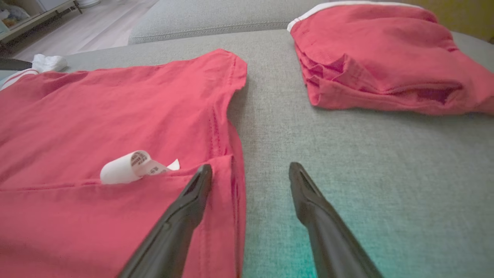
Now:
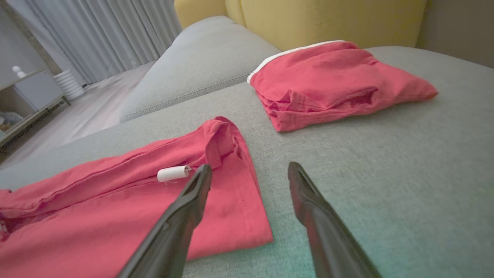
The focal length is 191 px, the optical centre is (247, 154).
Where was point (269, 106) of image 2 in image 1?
[310, 69]
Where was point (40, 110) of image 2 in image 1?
[49, 11]
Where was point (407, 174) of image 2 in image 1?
[460, 206]
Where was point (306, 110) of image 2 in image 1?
[358, 88]
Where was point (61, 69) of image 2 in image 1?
out of view
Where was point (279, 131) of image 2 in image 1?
[315, 105]
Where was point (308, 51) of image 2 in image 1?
[379, 9]
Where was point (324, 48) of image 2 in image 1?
[399, 11]
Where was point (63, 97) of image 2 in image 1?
[75, 2]
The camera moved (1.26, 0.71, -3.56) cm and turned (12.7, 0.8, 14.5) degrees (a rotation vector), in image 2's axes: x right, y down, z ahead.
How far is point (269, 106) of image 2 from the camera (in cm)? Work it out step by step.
In image 1: (310, 69)
Lens distortion: small
With the camera's turn undone = (310, 69) rotated by (-12.7, -0.8, -14.5) degrees = (286, 104)
Parallax in x = 286 − 269 = 17 px
Pixels from centre = 286 − 247 = 39 px
Depth = (focal length × move right − pixels from centre × move ahead) ÷ parallax = (191 × 1.26 − 39 × (-3.56)) ÷ 17 = (240.66 − (-138.84)) ÷ 17 = 379.5 ÷ 17 = 22.3 cm
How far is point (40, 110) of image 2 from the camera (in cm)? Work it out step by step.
In image 1: (49, 11)
Lens distortion: too large to triangulate
Estimated depth ≈ 196.5 cm
